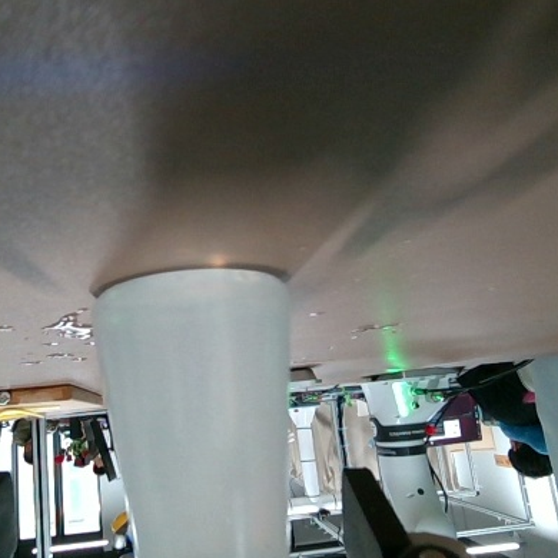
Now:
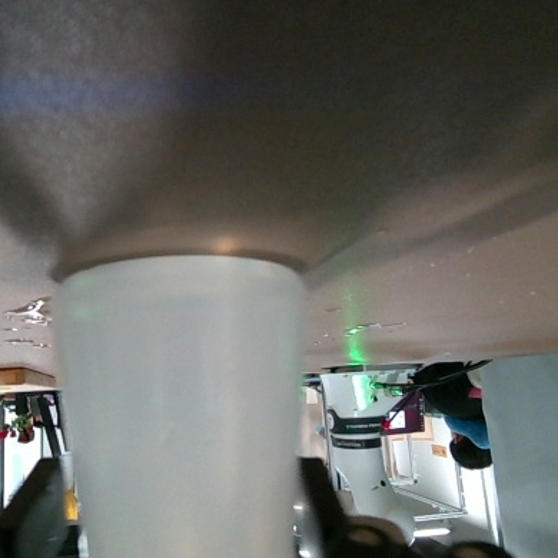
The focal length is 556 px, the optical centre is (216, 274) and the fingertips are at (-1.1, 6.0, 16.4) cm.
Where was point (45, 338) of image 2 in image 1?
[81, 352]
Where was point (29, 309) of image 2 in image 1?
[62, 324]
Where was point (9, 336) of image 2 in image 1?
[50, 351]
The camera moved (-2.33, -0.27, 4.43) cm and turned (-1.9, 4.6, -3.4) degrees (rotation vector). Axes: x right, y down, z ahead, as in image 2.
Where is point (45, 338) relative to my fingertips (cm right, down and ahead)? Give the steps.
Match in image 1: (81, 352)
Lens distortion: small
Corrected for the turn = (81, 352) rotated by (1.9, -4.6, 3.4) degrees = (29, 325)
Shift in x = 29 − 45 = -16 px
Pixels from centre = 29 − 216 = -187 px
Depth = (focal length × move right − pixels from centre × move ahead) / shift = (556 × (-2.33) − (-187) × 4.43) / (-16) = (-1295.48 − (-828.41)) / (-16) = -467.07 / (-16) = 29.2 cm
Right of the camera = (x − centre x) × depth / focal length = (45 − 216) × 29.2 / 556 = -9.0 cm
Down from the camera = (y − centre y) × depth / focal length = (338 − 274) × 29.2 / 556 = 3.4 cm
From the fingertips = (right, down, depth) − fingertips = (-9.0, 3.4, 29.2) − (-1.1, 6.0, 16.4) = (-7.9, -2.6, 12.8) cm
Would closing now pinch that exact spot? no
